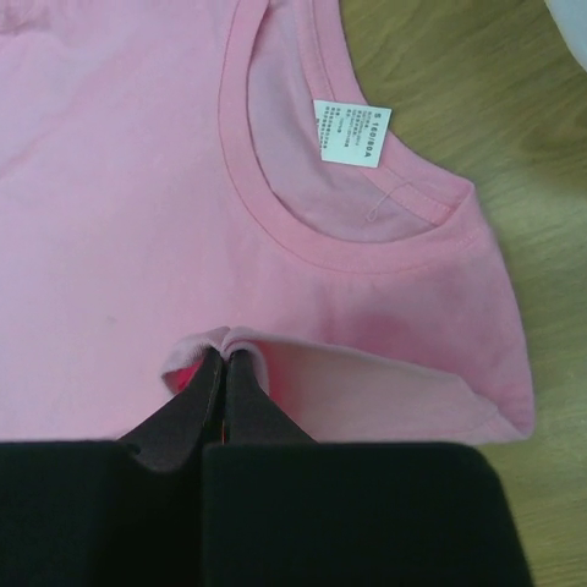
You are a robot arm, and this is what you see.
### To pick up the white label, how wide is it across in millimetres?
36 mm

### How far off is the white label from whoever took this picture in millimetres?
253 mm

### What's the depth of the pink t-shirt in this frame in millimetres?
328 mm

